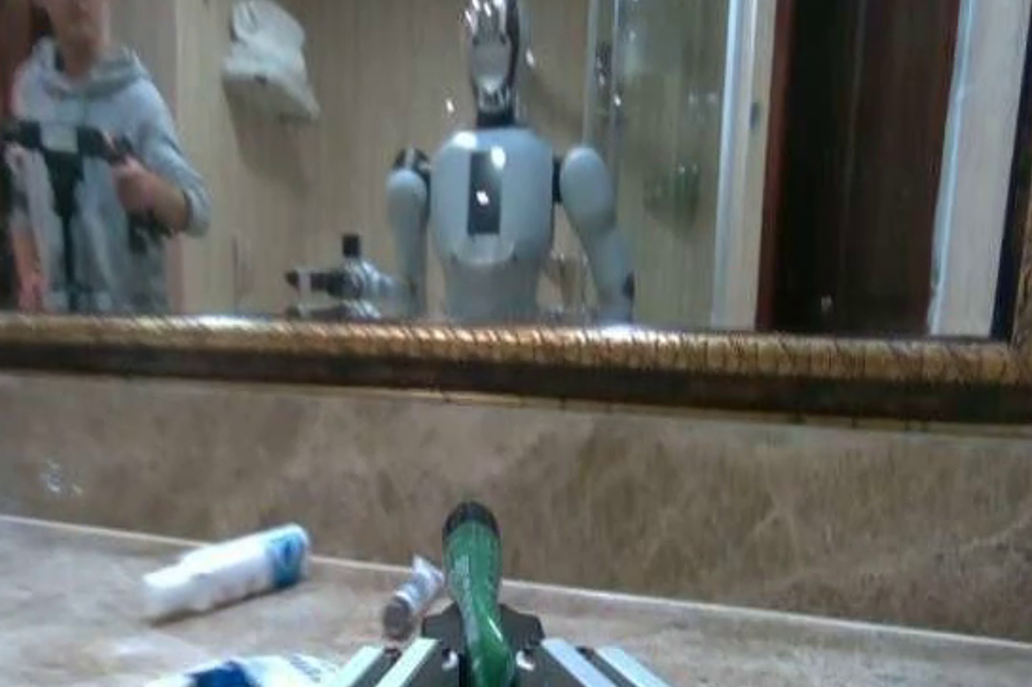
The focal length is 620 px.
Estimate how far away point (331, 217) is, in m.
3.101
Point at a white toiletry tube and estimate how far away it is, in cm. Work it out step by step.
Location: (211, 577)
Endpoints: (145, 597), (310, 548)
Size in the image = sqrt((310 - 145)^2 + (597 - 548)^2) = 172 px
Physical size: about 13.7 cm
Depth = focal length * physical size / size in the image = 620 * 13.7 / 172 = 49.4 cm
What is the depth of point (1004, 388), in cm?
47.1
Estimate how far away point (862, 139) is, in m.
1.356
